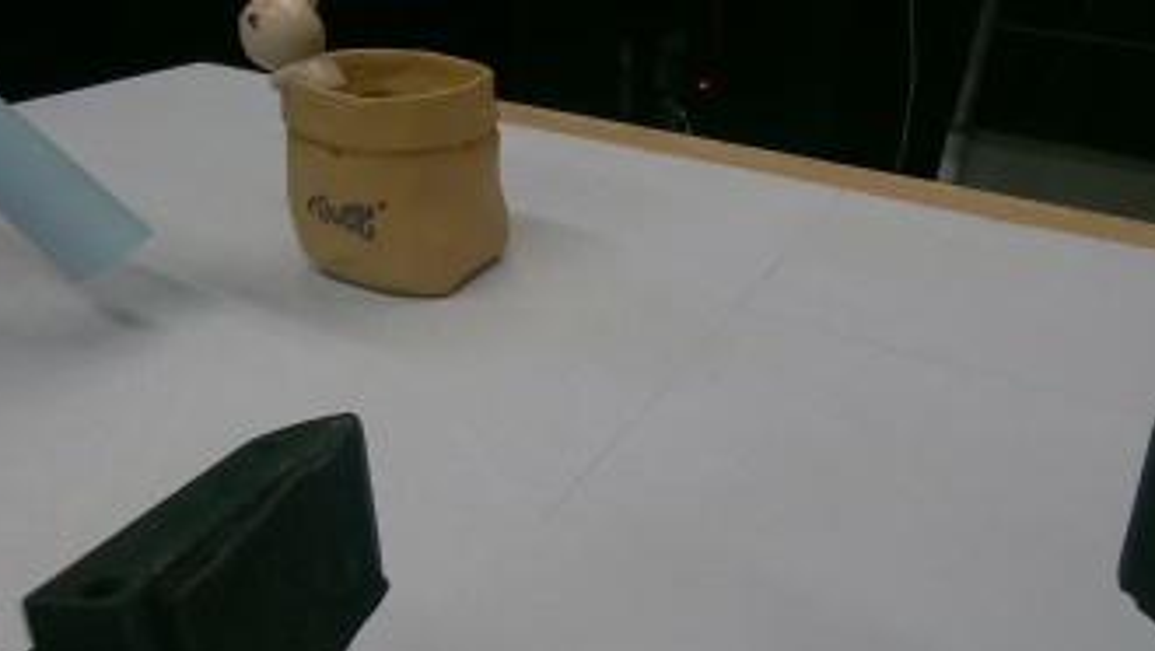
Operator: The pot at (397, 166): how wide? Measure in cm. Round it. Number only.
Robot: 8
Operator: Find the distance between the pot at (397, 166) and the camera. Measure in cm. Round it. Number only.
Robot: 27
